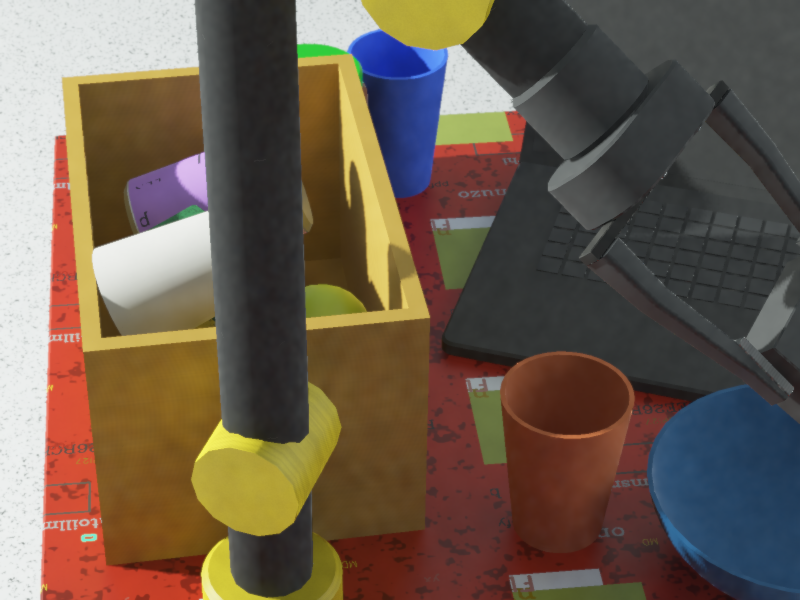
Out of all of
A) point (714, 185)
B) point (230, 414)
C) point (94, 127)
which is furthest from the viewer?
point (714, 185)

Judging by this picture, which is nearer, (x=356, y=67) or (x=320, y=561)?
(x=320, y=561)

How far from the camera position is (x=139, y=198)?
1349mm

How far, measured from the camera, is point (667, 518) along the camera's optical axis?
47.74 inches

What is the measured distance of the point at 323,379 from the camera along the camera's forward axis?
1.202m

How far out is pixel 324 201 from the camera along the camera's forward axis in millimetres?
1480

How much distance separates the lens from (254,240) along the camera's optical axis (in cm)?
103.8

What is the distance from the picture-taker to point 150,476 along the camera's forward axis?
122.5cm

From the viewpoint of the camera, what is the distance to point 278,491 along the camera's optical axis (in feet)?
3.685

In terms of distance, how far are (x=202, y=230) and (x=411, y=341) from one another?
14.0cm

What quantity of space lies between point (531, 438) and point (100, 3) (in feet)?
6.885

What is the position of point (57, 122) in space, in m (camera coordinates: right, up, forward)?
(-0.485, 0.251, 2.897)

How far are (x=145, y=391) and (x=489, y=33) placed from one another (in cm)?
35.9

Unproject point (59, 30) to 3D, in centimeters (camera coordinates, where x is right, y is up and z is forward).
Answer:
(-51.6, 40.8, 310.0)

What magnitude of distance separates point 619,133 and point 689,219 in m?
0.622

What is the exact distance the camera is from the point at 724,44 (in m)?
1.561

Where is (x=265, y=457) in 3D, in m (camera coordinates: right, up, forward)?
(-0.073, -0.086, 1.113)

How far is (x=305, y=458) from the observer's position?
113.3cm

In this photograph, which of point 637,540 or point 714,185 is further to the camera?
point 714,185

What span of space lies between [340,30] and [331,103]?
5.580ft

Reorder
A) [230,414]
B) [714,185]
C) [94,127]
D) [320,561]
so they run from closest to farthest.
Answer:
1. [230,414]
2. [320,561]
3. [94,127]
4. [714,185]

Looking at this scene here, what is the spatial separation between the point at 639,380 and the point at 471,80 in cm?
165.0
